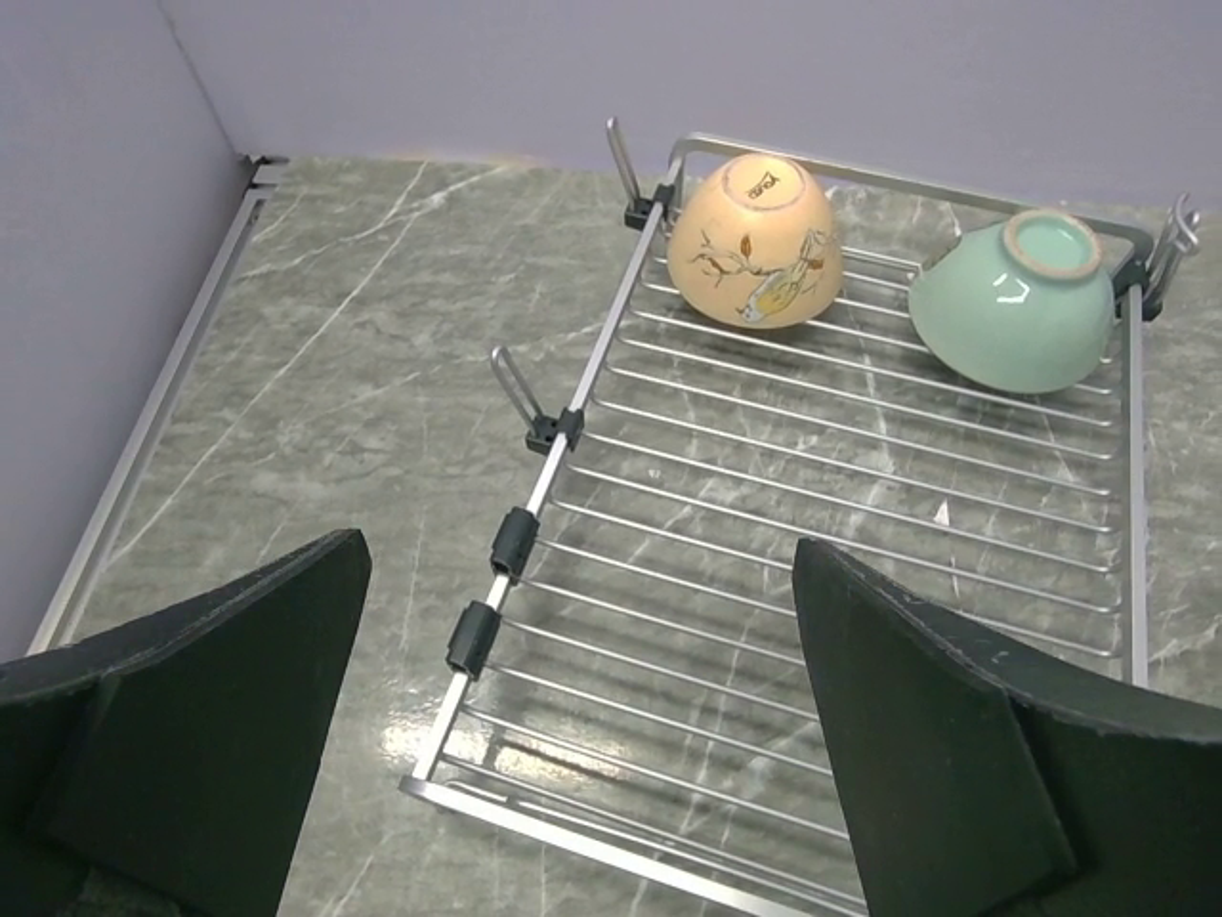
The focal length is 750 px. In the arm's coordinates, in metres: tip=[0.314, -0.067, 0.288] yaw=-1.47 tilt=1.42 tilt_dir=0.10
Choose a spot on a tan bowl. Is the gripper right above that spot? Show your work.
Tan bowl: at (753, 253)
Spot straight below the gripper: (588, 771)
Gap right in the picture ≈ 0.088 m
Gap up in the picture ≈ 0.266 m
Picture right, in the arm's axes = (cos(yaw), sin(yaw)) = (cos(-1.47), sin(-1.47)) = (0.101, -0.995)
Picture up, in the arm's axes = (-sin(yaw), cos(yaw)) = (0.995, 0.101)
Move = gap right × picture right + gap up × picture up = 0.088 × (0.101, -0.995) + 0.266 × (0.995, 0.101) = (0.274, -0.061) m
New position = tip + move = (0.314, -0.067) + (0.274, -0.061) = (0.588, -0.128) m
Distance to move = √(0.274² + (-0.061)²) = 0.281 m
Lined up (within 0.02 m)? 0.281 ≥ 0.02, so no
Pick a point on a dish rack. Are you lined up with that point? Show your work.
Dish rack: at (634, 730)
Spot straight below the gripper: (588, 771)
Gap right in the picture ≈ 0.024 m
Gap up in the picture ≈ 0.021 m
Picture right, in the arm's axes = (cos(yaw), sin(yaw)) = (cos(-1.47), sin(-1.47)) = (0.101, -0.995)
Picture up, in the arm's axes = (-sin(yaw), cos(yaw)) = (0.995, 0.101)
Move = gap right × picture right + gap up × picture up = 0.024 × (0.101, -0.995) + 0.021 × (0.995, 0.101) = (0.023, -0.022) m
New position = tip + move = (0.314, -0.067) + (0.023, -0.022) = (0.337, -0.089) m
Distance to move = √(0.023² + (-0.022)²) = 0.032 m
Lined up (within 0.02 m)? 0.032 ≥ 0.02, so no
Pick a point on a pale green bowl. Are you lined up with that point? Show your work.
Pale green bowl: at (1012, 306)
Spot straight below the gripper: (588, 771)
Gap right in the picture ≈ 0.230 m
Gap up in the picture ≈ 0.230 m
Picture right, in the arm's axes = (cos(yaw), sin(yaw)) = (cos(-1.47), sin(-1.47)) = (0.101, -0.995)
Picture up, in the arm's axes = (-sin(yaw), cos(yaw)) = (0.995, 0.101)
Move = gap right × picture right + gap up × picture up = 0.230 × (0.101, -0.995) + 0.230 × (0.995, 0.101) = (0.252, -0.206) m
New position = tip + move = (0.314, -0.067) + (0.252, -0.206) = (0.566, -0.273) m
Distance to move = √(0.252² + (-0.206)²) = 0.325 m
Lined up (within 0.02 m)? 0.325 ≥ 0.02, so no
